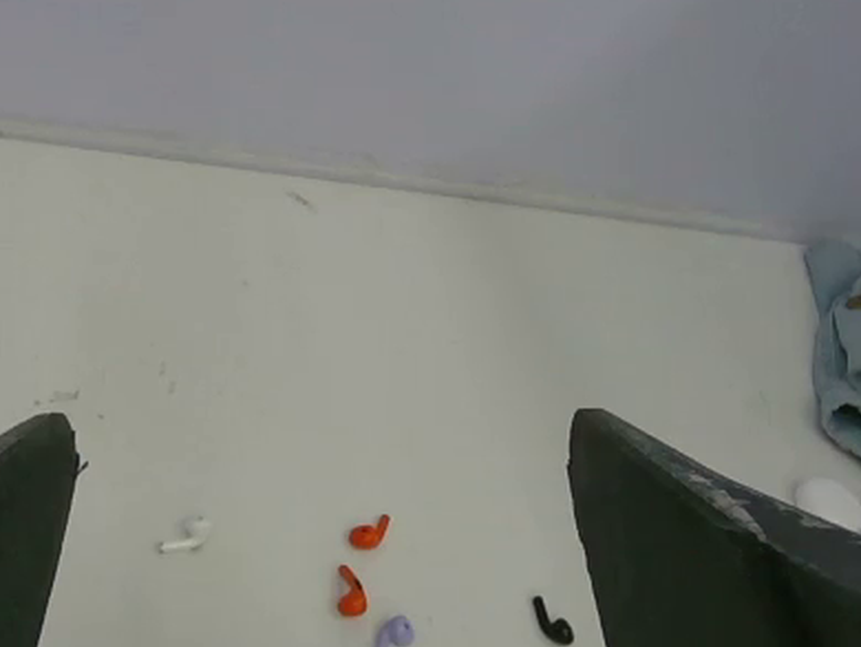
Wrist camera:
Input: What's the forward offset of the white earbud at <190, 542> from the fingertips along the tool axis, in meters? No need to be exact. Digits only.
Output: 0.13
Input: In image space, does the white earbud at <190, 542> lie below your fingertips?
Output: yes
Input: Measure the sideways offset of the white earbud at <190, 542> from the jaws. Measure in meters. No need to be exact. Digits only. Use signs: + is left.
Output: 0.07
